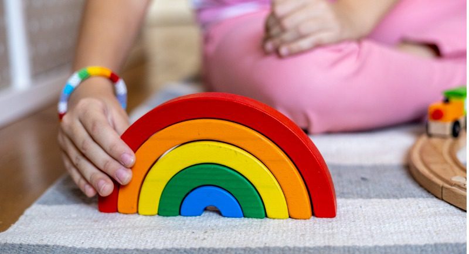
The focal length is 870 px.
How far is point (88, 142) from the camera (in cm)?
69.2
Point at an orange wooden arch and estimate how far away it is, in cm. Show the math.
Pixel: (219, 135)
Edge pixels: (136, 152), (295, 166)
Size in pixels = √((295 − 136)² + (166 − 152)²) = 160 px
True size ≈ 12.2 cm
Depth = focal length × true size ÷ size in pixels = 870 × 12.2 ÷ 160 = 66.3 cm
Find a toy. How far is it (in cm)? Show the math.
Pixel: (223, 129)
Edge pixels: (123, 138), (327, 168)
Size in pixels = √((327 − 123)² + (168 − 138)²) = 206 px
True size ≈ 15.8 cm
Depth = focal length × true size ÷ size in pixels = 870 × 15.8 ÷ 206 = 66.7 cm
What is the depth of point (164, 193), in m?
0.688
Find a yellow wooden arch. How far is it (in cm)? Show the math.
Pixel: (216, 157)
Edge pixels: (149, 171), (275, 179)
Size in pixels = √((275 − 149)² + (179 − 171)²) = 126 px
True size ≈ 9.8 cm
Depth = focal length × true size ÷ size in pixels = 870 × 9.8 ÷ 126 = 67.7 cm
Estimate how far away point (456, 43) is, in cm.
97.2
